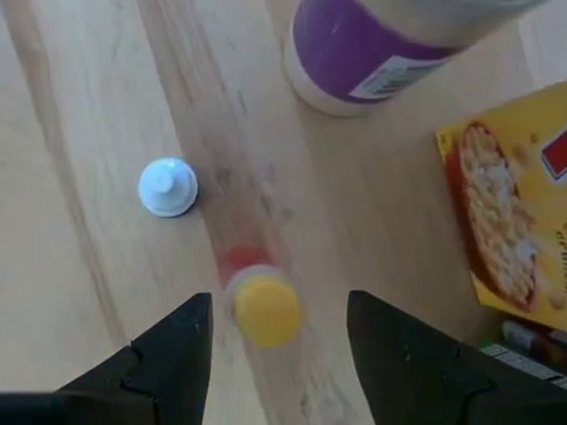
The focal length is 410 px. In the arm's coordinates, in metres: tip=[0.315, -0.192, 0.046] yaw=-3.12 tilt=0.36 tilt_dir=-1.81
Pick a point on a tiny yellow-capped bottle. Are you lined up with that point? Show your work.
Tiny yellow-capped bottle: pixel (266, 308)
Spot straight below the gripper: (277, 306)
Error right in the picture ≈ -0.005 m
Error up in the picture ≈ 0.002 m
Picture right, in the arm's axes = (cos(yaw), sin(yaw)) = (cos(-3.12), sin(-3.12)) = (-1.000, -0.022)
Picture up, in the arm's axes = (-sin(yaw), cos(yaw)) = (0.022, -1.000)
Move = error right · picture right + error up · picture up = -0.005 · (-1.000, -0.022) + 0.002 · (0.022, -1.000) = (0.005, -0.002) m
Goal = tip + move = (0.315, -0.192) + (0.005, -0.002) = (0.320, -0.194) m
Distance to move = √(0.005² + (-0.002)²) = 0.005 m
Lined up (within 0.02 m)? 0.005 < 0.02, so yes
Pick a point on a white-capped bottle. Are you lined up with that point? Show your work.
White-capped bottle: pixel (167, 188)
Spot straight below the gripper: (277, 306)
Error right in the picture ≈ -0.029 m
Error up in the picture ≈ 0.032 m
Picture right, in the arm's axes = (cos(yaw), sin(yaw)) = (cos(-3.12), sin(-3.12)) = (-1.000, -0.022)
Picture up, in the arm's axes = (-sin(yaw), cos(yaw)) = (0.022, -1.000)
Move = error right · picture right + error up · picture up = -0.029 · (-1.000, -0.022) + 0.032 · (0.022, -1.000) = (0.030, -0.031) m
Goal = tip + move = (0.315, -0.192) + (0.030, -0.031) = (0.345, -0.223) m
Distance to move = √(0.030² + (-0.031)²) = 0.043 m
Lined up (within 0.02 m)? 0.043 ≥ 0.02, so no
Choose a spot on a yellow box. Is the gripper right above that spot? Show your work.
Yellow box: pixel (556, 203)
Spot straight below the gripper: (277, 306)
Error right in the picture ≈ 0.075 m
Error up in the picture ≈ 0.026 m
Picture right, in the arm's axes = (cos(yaw), sin(yaw)) = (cos(-3.12), sin(-3.12)) = (-1.000, -0.022)
Picture up, in the arm's axes = (-sin(yaw), cos(yaw)) = (0.022, -1.000)
Move = error right · picture right + error up · picture up = 0.075 · (-1.000, -0.022) + 0.026 · (0.022, -1.000) = (-0.074, -0.028) m
Goal = tip + move = (0.315, -0.192) + (-0.074, -0.028) = (0.241, -0.220) m
Distance to move = √((-0.074)² + (-0.028)²) = 0.079 m
Lined up (within 0.02 m)? 0.079 ≥ 0.02, so no
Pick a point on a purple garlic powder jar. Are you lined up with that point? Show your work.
Purple garlic powder jar: pixel (370, 51)
Spot straight below the gripper: (277, 306)
Error right in the picture ≈ 0.021 m
Error up in the picture ≈ 0.064 m
Picture right, in the arm's axes = (cos(yaw), sin(yaw)) = (cos(-3.12), sin(-3.12)) = (-1.000, -0.022)
Picture up, in the arm's axes = (-sin(yaw), cos(yaw)) = (0.022, -1.000)
Move = error right · picture right + error up · picture up = 0.021 · (-1.000, -0.022) + 0.064 · (0.022, -1.000) = (-0.020, -0.064) m
Goal = tip + move = (0.315, -0.192) + (-0.020, -0.064) = (0.295, -0.256) m
Distance to move = √((-0.020)² + (-0.064)²) = 0.067 m
Lined up (within 0.02 m)? 0.067 ≥ 0.02, so no
